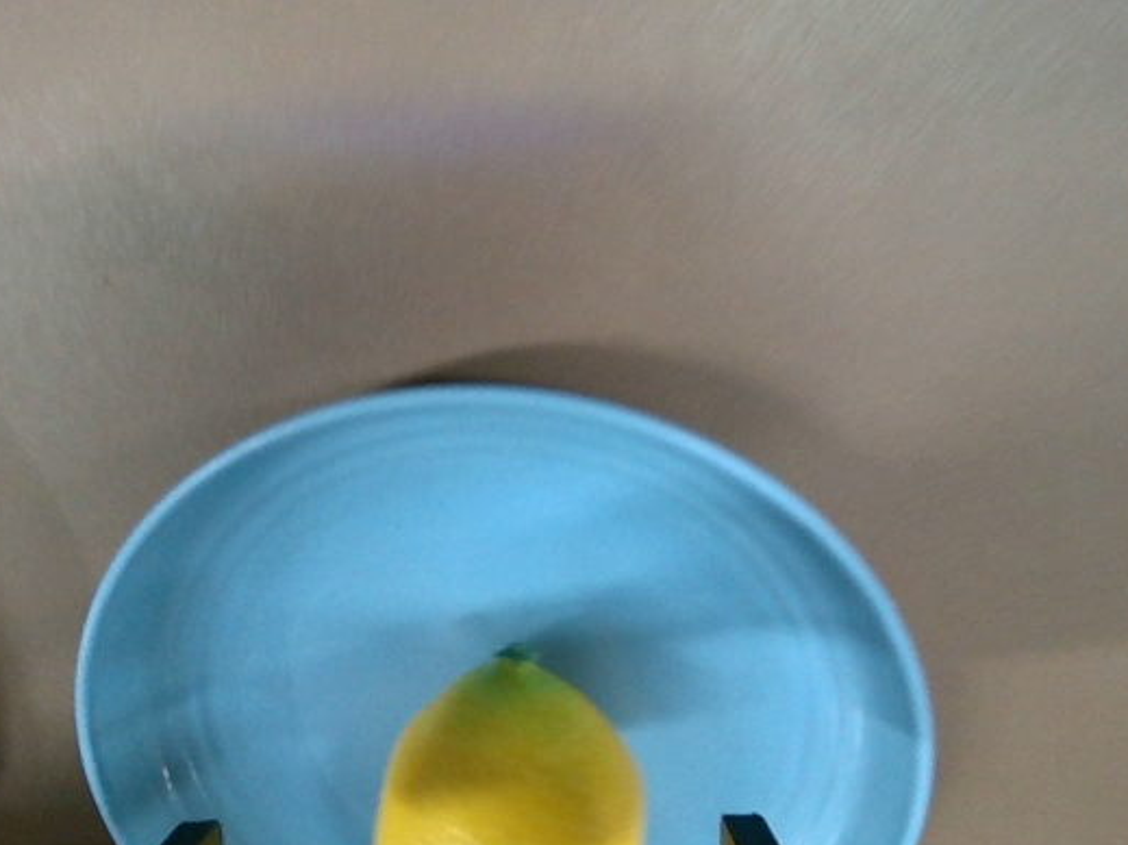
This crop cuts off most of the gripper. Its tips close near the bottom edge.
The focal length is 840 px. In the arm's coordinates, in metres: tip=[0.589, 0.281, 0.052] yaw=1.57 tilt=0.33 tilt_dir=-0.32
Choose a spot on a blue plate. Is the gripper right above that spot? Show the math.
Blue plate: pixel (383, 539)
Going straight down, the gripper lands at: (476, 826)
Error right in the picture: about -0.028 m
Error up in the picture: about 0.038 m
Picture right, in the arm's axes = (cos(yaw), sin(yaw)) = (cos(1.57), sin(1.57)) = (0.001, 1.000)
Picture up, in the arm's axes = (-sin(yaw), cos(yaw)) = (-1.000, 0.001)
Move = error right * picture right + error up * picture up = -0.028 * (0.001, 1.000) + 0.038 * (-1.000, 0.001) = (-0.038, -0.028) m
Target = tip + move = (0.589, 0.281) + (-0.038, -0.028) = (0.551, 0.253) m
Length of the move = sqrt((-0.038)^2 + (-0.028)^2) = 0.047 m
Lined up (within 0.02 m)? 0.047 >= 0.02, so no
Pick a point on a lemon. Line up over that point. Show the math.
Lemon: pixel (514, 806)
Going straight down, the gripper lands at: (476, 826)
Error right in the picture: about 0.007 m
Error up in the picture: about 0.003 m
Picture right, in the arm's axes = (cos(yaw), sin(yaw)) = (cos(1.57), sin(1.57)) = (0.001, 1.000)
Picture up, in the arm's axes = (-sin(yaw), cos(yaw)) = (-1.000, 0.001)
Move = error right * picture right + error up * picture up = 0.007 * (0.001, 1.000) + 0.003 * (-1.000, 0.001) = (-0.003, 0.007) m
Target = tip + move = (0.589, 0.281) + (-0.003, 0.007) = (0.586, 0.288) m
Length of the move = sqrt((-0.003)^2 + 0.007^2) = 0.008 m
Lined up to begin with (within 0.02 m)? 0.008 < 0.02, so yes
